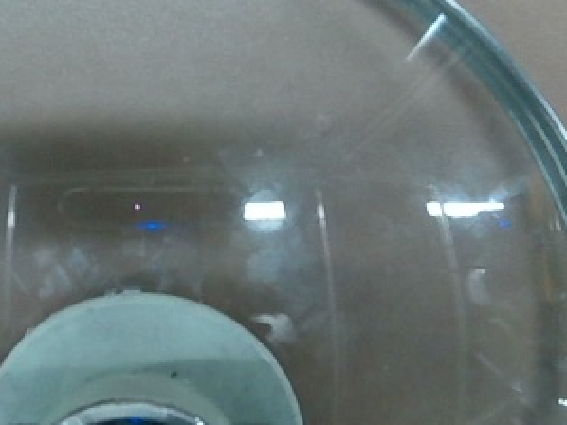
What distance is point (478, 422) from the camera at? Answer: 20.9cm
Point (181, 308) and point (35, 21): which one is nearer to the camera? Answer: Point (181, 308)
delta depth point (181, 234) vs point (48, 348)? Answer: 4.2cm
How far into the scene is point (209, 36), counting from the camera? Answer: 18.0cm
Guess how far the lid at (141, 107) is from the lens. Answer: 18.0cm
